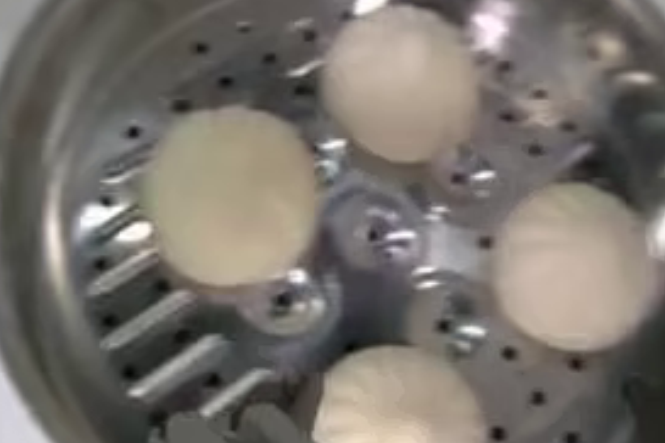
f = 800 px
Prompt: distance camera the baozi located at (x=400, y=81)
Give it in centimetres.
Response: That's 36.3 cm.

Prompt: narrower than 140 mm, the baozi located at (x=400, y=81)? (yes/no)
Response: Yes.

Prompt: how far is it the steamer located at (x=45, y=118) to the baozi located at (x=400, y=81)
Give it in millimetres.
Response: They're about 149 mm apart.

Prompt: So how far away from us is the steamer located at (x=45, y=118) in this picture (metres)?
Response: Depth: 0.316 m.

